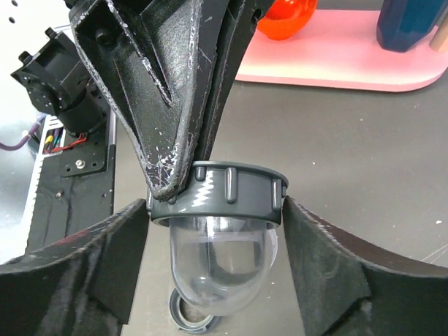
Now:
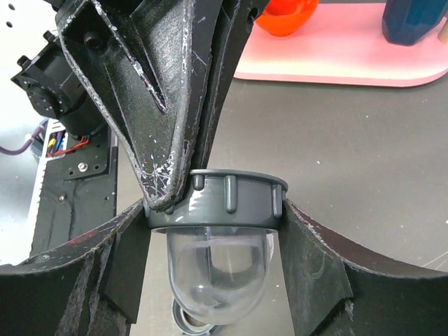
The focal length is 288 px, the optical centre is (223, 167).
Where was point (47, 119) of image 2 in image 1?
[44, 116]
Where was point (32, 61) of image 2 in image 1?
[33, 57]
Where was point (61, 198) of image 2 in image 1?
[58, 194]
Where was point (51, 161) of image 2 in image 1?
[48, 158]
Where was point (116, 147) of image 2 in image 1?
[114, 145]
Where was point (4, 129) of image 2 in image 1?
[1, 126]
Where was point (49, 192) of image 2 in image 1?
[45, 189]
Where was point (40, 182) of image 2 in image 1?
[37, 179]
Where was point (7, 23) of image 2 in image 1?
[10, 18]
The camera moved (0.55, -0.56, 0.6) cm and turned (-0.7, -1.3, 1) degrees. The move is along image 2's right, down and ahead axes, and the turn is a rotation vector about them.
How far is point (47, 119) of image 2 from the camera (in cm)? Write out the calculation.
Match in image 1: (44, 116)
Lens distortion: small
Without the rotation = (44, 116) rotated by (0.7, 1.3, -1) degrees = (52, 116)
Disparity in x = 52 - 47 = 5 px, too small to triangulate
Estimated depth ≈ 50.4 cm
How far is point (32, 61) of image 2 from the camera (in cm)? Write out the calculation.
Match in image 1: (33, 57)
Lens distortion: small
Without the rotation = (33, 57) rotated by (0.7, 1.3, -1) degrees = (40, 58)
Disparity in x = 40 - 32 = 8 px, too small to triangulate
Estimated depth ≈ 32.9 cm
